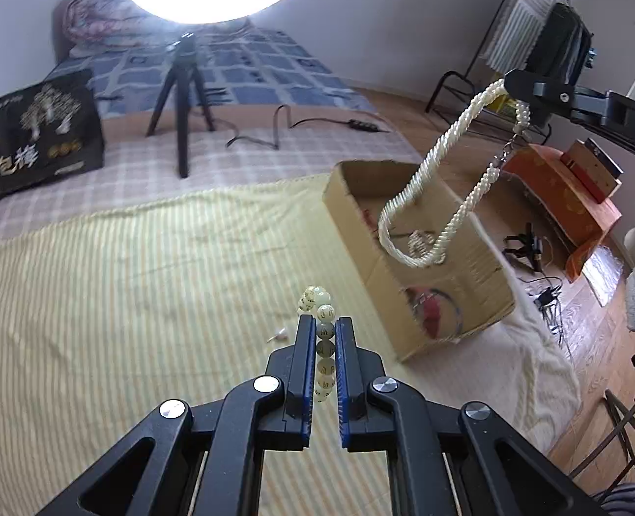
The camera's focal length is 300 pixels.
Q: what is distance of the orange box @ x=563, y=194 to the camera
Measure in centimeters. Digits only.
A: 118.6
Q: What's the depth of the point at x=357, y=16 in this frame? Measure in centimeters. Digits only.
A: 132.8
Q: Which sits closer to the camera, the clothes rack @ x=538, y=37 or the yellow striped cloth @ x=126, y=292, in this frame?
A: yellow striped cloth
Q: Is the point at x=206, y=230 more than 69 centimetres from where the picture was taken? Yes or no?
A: no
